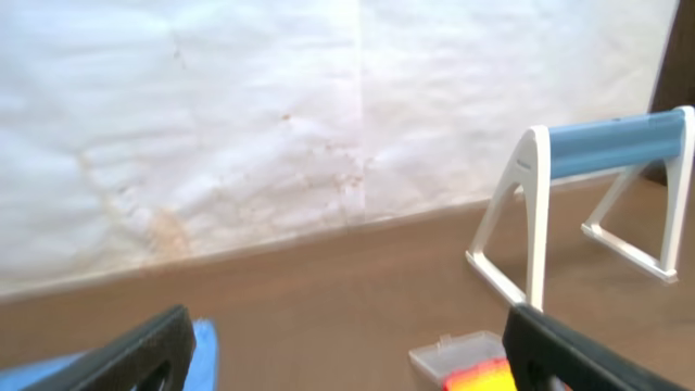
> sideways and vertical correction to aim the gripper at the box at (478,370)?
Move the gripper 0.143 m right and 0.277 m down.
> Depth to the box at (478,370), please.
About 0.394 m from the camera.
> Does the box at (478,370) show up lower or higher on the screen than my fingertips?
The box at (478,370) is lower in the picture.
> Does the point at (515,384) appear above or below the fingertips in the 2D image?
In the 2D image, the point at (515,384) is below the fingertips.
